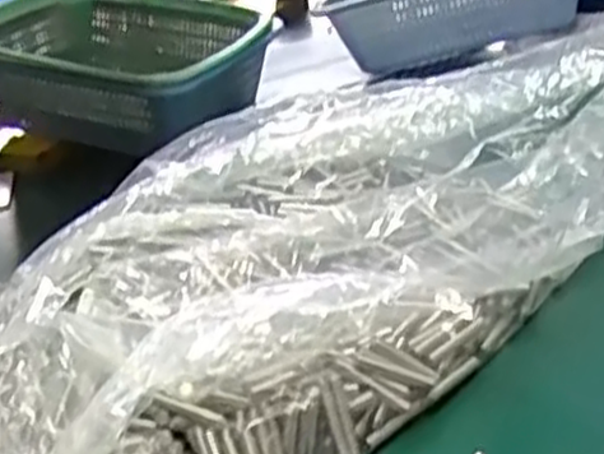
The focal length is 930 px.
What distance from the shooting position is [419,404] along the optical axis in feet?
1.697

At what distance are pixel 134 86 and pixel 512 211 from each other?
1.294ft

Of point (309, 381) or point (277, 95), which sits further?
point (277, 95)

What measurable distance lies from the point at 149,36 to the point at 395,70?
29.8cm

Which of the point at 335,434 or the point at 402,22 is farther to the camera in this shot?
the point at 402,22

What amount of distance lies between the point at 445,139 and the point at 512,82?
70mm

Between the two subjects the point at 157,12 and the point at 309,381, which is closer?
the point at 309,381

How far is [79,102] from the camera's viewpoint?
3.005 feet

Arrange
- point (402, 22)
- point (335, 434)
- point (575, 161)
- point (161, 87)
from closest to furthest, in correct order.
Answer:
point (335, 434) < point (575, 161) < point (161, 87) < point (402, 22)

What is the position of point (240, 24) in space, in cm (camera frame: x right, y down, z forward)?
(-6.9, -22.5, 103.6)

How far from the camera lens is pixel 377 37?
105.8 cm

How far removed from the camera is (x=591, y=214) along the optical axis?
0.585 meters

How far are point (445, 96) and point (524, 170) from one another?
8.6 cm

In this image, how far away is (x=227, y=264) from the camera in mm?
553

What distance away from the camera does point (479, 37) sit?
1.030 meters

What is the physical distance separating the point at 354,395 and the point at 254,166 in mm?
231

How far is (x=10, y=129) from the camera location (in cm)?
100.7

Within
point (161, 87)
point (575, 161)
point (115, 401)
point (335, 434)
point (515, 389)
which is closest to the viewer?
point (115, 401)

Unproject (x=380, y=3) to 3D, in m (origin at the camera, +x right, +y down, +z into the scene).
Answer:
(0.087, -0.248, 1.027)

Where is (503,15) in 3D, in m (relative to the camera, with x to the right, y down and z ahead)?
(0.220, -0.230, 1.007)

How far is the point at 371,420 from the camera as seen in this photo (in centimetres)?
50.2

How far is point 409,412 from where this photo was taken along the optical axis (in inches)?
20.23

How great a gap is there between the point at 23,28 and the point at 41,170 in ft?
0.586
